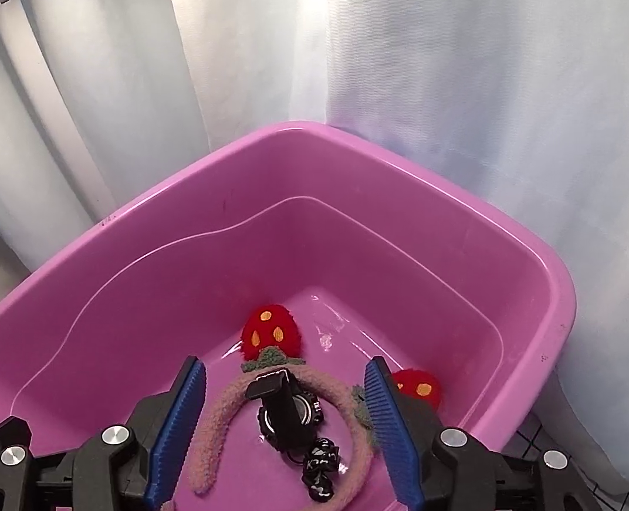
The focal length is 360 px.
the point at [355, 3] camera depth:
156mm
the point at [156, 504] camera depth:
58mm
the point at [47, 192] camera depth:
302mm
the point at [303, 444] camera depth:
257mm
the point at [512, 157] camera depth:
204mm
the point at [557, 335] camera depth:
133mm
